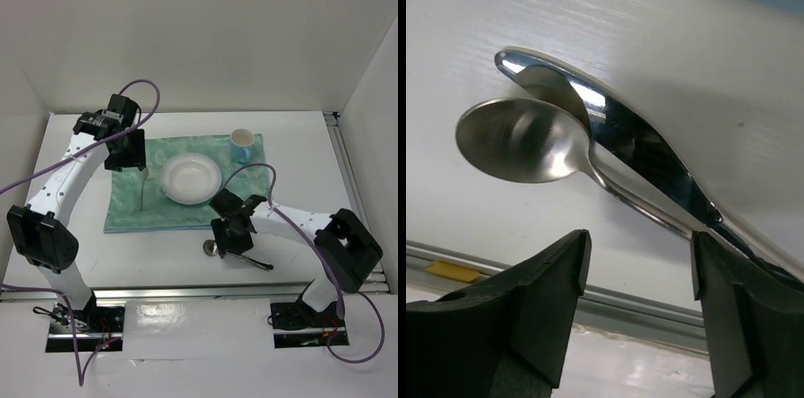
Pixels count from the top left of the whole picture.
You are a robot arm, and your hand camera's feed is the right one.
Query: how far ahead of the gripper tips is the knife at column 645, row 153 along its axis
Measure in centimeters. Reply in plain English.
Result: 2.4 centimetres ahead.
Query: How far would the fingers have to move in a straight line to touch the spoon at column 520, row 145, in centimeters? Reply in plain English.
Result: I estimate 6.5 centimetres.
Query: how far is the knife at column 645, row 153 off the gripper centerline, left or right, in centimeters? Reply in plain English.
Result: About 0.3 centimetres right, I think.
